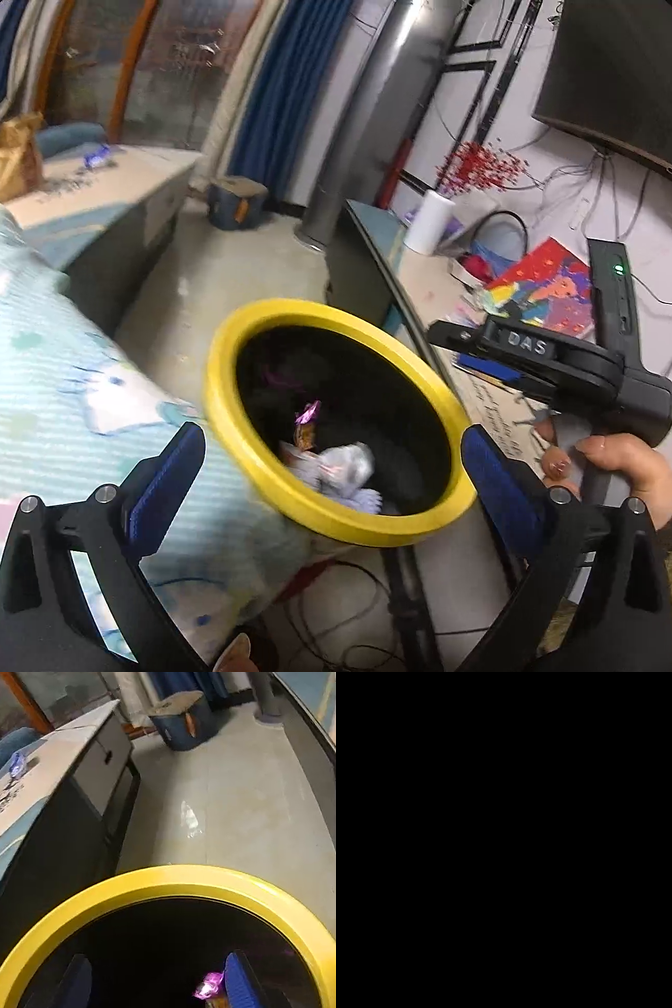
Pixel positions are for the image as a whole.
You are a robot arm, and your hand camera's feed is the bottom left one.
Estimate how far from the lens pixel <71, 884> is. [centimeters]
87.8 cm.

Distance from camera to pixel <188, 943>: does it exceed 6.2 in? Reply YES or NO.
YES

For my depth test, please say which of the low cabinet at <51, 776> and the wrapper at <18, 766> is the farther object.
The wrapper, I'd say.

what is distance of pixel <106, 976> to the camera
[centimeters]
Pixel <106, 976> sits about 28.7 cm away.

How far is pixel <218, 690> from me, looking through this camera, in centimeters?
Looks like 174.0 cm.

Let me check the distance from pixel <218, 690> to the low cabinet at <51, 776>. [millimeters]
Roughly 1244 mm.

